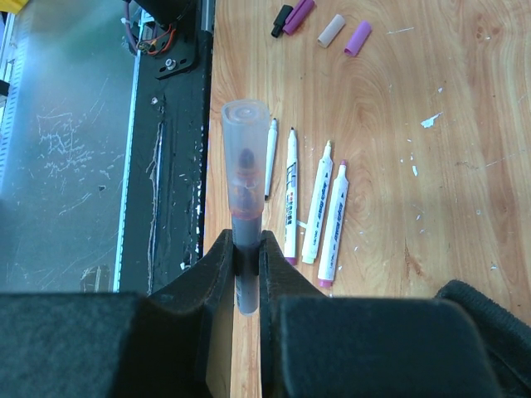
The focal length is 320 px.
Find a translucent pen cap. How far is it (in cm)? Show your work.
Pixel: (244, 116)
Edge pixels: (226, 159), (265, 159)
Size in the image = 265 − 226 = 39 px
Real size ≈ 1.1 cm
Depth = focal length × real size ÷ size in the image = 320 × 1.1 ÷ 39 = 9.0 cm
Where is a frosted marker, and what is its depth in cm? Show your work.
Pixel: (312, 236)
Edge pixels: (307, 263), (329, 141)
Size in the image = √((329 − 307)² + (263 − 141)²) = 124 px
Real size ≈ 11.2 cm
Depth = focal length × real size ÷ size in the image = 320 × 11.2 ÷ 124 = 28.9 cm
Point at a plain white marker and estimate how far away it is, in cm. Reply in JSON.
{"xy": [290, 240], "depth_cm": 28.8}
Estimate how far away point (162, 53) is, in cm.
43.2
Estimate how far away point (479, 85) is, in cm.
25.0
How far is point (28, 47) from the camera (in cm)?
65.2
